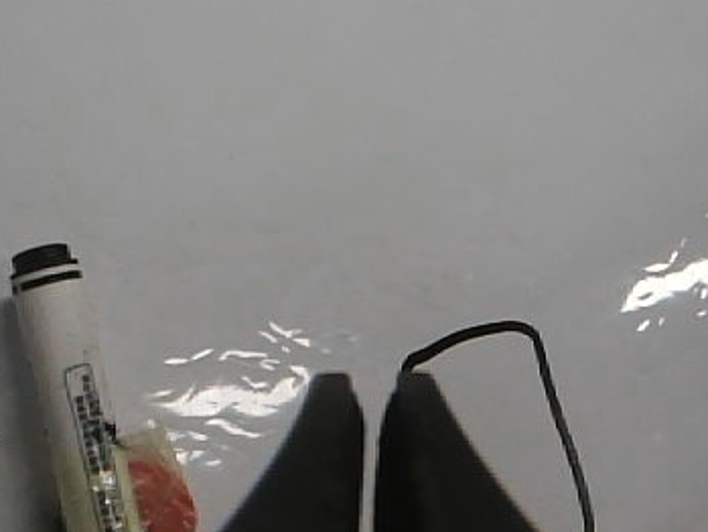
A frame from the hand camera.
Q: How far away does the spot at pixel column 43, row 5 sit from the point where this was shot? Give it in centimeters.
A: about 24.7 cm
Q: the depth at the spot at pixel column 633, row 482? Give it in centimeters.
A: about 30.7 cm
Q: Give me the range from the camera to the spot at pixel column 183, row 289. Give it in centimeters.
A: about 25.4 cm
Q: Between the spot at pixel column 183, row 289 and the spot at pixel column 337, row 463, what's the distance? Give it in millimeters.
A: about 167 mm
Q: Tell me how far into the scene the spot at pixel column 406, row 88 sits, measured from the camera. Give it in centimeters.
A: about 28.7 cm
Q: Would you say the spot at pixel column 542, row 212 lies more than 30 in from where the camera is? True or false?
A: false
